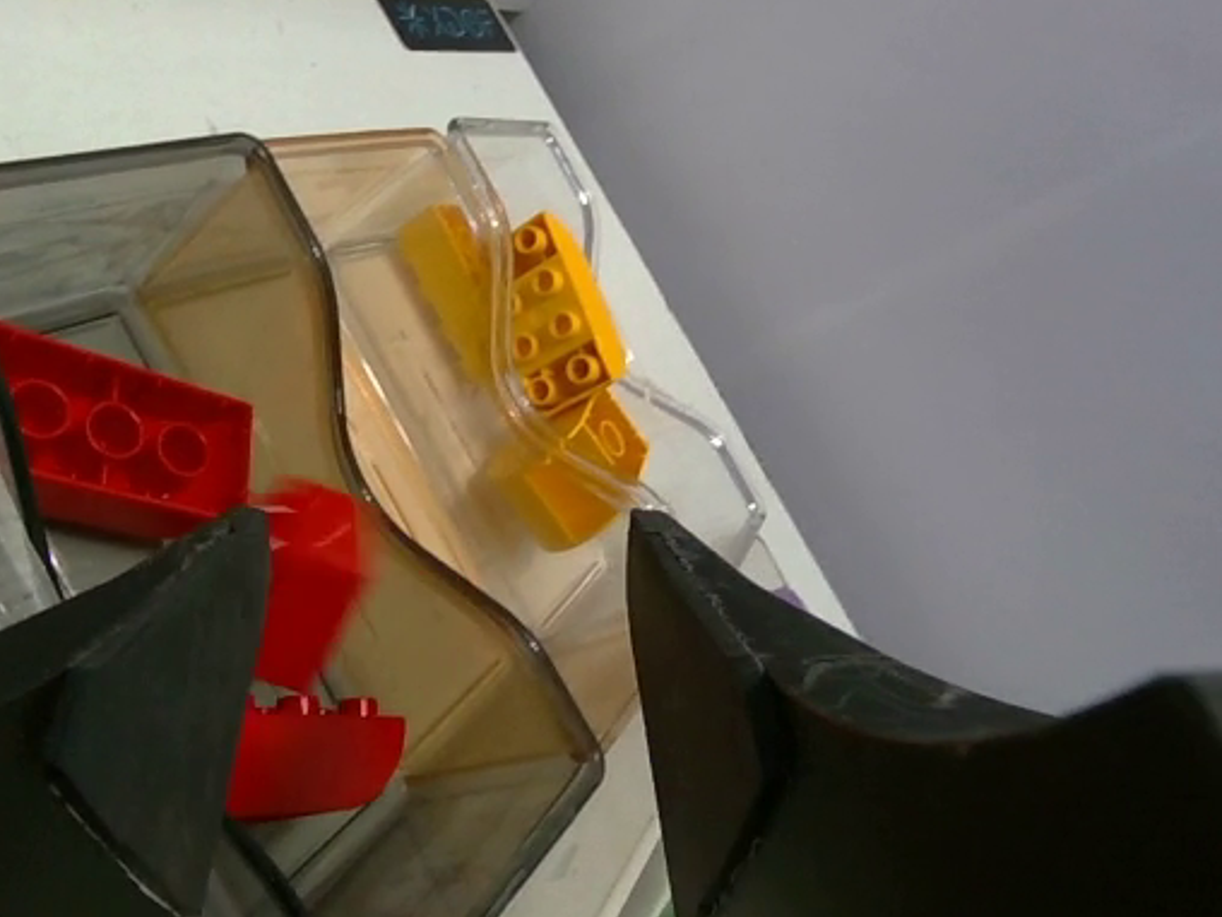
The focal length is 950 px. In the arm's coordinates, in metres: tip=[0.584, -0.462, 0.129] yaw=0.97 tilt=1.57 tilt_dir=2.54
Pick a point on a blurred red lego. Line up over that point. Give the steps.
Blurred red lego: pixel (304, 576)
Where the gripper would land: (124, 707)
Error right in the image ≈ 0.007 m
Error up in the image ≈ 0.016 m
Image right, in the arm's axes = (cos(yaw), sin(yaw)) = (cos(0.97), sin(0.97)) = (0.565, 0.825)
Image up, in the arm's axes = (-sin(yaw), cos(yaw)) = (-0.825, 0.565)
Move = error right * image right + error up * image up = 0.007 * (0.565, 0.825) + 0.016 * (-0.825, 0.565) = (-0.009, 0.015) m
New position = tip + move = (0.584, -0.462) + (-0.009, 0.015) = (0.575, -0.447) m
Distance to move = sqrt((-0.009)^2 + 0.015^2) = 0.017 m
Lined up before the move (within 0.02 m)? 0.017 < 0.02, so yes
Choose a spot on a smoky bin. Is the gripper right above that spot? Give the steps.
Smoky bin: pixel (87, 176)
Where the gripper would land: (124, 707)
Error right in the image ≈ -0.062 m
Error up in the image ≈ 0.064 m
Image right, in the arm's axes = (cos(yaw), sin(yaw)) = (cos(0.97), sin(0.97)) = (0.565, 0.825)
Image up, in the arm's axes = (-sin(yaw), cos(yaw)) = (-0.825, 0.565)
Move = error right * image right + error up * image up = -0.062 * (0.565, 0.825) + 0.064 * (-0.825, 0.565) = (-0.088, -0.015) m
New position = tip + move = (0.584, -0.462) + (-0.088, -0.015) = (0.496, -0.477) m
Distance to move = sqrt((-0.088)^2 + (-0.015)^2) = 0.089 m
Lined up (within 0.02 m)? 0.089 >= 0.02, so no
